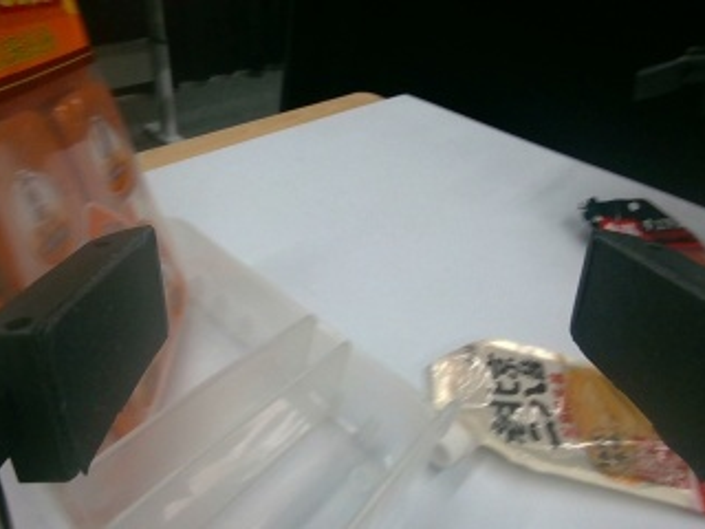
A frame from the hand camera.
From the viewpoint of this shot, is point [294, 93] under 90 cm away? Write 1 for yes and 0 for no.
0
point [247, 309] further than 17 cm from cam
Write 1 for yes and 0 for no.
1
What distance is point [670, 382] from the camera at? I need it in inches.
Roughly 3.1 in
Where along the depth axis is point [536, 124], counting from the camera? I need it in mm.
Roughly 952 mm
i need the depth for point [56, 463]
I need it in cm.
Roughly 6.4 cm
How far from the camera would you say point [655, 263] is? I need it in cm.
Roughly 8.2 cm
